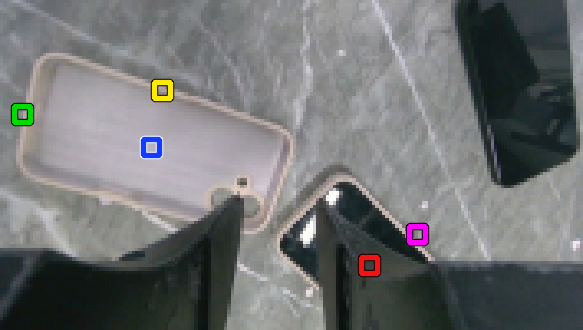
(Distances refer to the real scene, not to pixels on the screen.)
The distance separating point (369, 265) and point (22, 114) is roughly 0.212 m.
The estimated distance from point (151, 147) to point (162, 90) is 0.037 m.
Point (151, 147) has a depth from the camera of 0.188 m.
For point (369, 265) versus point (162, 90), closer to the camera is point (369, 265).
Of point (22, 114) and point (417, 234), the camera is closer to point (22, 114).
